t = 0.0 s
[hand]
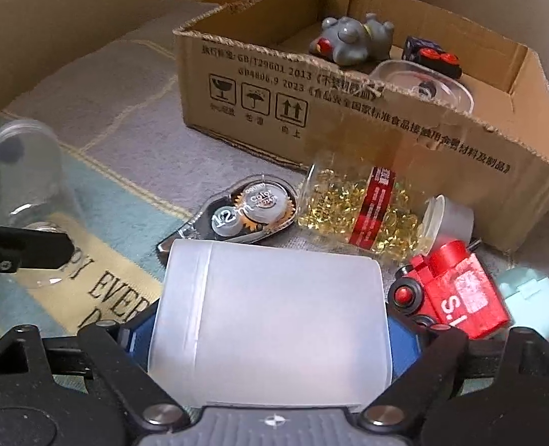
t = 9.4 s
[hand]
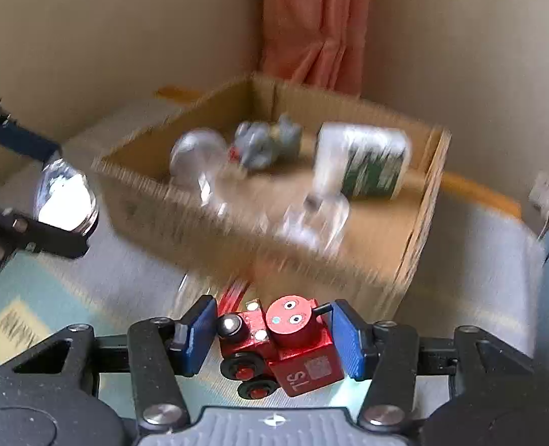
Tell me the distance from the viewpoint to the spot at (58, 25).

391 millimetres

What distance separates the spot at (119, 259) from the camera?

303 millimetres

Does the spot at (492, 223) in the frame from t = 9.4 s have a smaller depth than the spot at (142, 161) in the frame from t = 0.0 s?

no

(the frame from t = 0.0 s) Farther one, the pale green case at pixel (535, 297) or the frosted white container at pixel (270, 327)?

the pale green case

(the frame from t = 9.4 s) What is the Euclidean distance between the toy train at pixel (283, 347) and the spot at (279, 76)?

794 millimetres

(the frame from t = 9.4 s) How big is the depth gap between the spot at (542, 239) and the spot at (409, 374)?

763 millimetres

